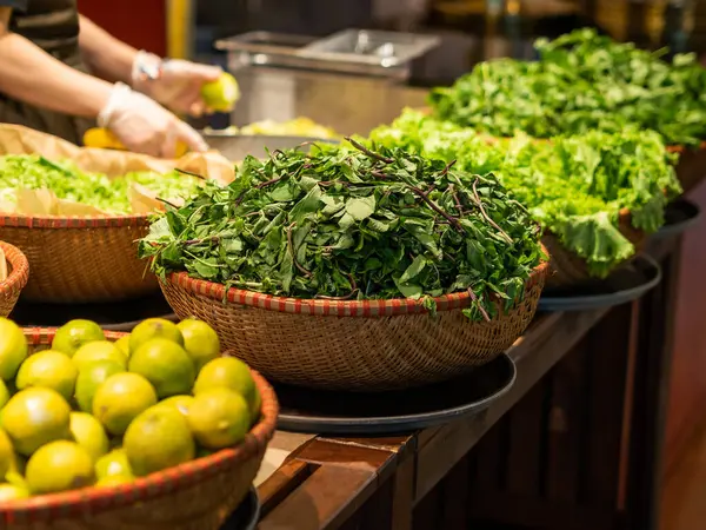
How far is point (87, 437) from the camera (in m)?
1.281
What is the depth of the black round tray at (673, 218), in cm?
295.3
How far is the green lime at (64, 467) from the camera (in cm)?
122.1
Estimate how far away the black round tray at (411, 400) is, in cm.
164.4
